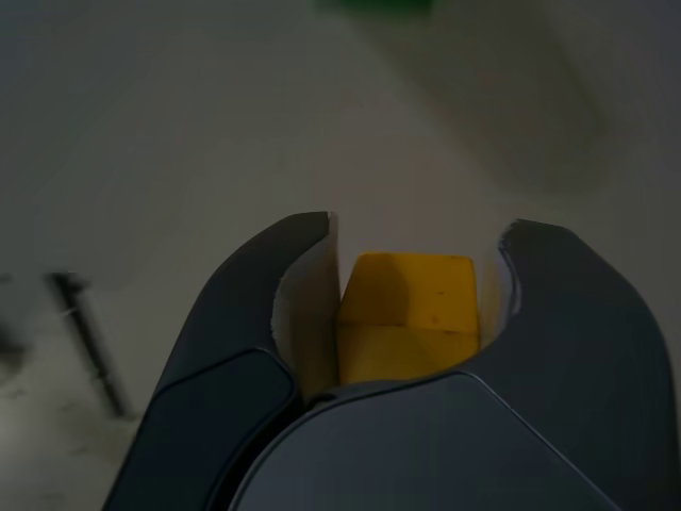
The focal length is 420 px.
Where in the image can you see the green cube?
(375, 5)

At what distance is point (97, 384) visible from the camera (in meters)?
0.336

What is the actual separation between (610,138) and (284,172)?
151 millimetres

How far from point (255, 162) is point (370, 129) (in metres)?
0.062

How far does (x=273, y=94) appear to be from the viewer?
0.195 meters

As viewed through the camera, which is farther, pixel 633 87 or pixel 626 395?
pixel 633 87

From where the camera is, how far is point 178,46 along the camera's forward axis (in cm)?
19.2

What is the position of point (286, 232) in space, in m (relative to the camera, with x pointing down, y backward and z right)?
(-0.006, -0.107, -0.013)

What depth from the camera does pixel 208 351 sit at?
0.078 m

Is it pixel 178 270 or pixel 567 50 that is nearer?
pixel 567 50

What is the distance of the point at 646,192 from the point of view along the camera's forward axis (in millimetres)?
189

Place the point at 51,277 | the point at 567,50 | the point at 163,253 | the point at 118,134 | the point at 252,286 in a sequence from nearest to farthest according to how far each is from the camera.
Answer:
the point at 252,286 → the point at 567,50 → the point at 118,134 → the point at 163,253 → the point at 51,277

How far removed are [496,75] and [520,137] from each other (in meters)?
0.030

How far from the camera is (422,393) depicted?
65 millimetres

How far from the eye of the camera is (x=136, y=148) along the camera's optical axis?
0.222 m

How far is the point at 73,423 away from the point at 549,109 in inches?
17.30

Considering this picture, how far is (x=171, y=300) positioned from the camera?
0.901 ft

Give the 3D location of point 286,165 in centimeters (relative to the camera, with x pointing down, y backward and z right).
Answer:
(-4.6, -21.2, -2.6)
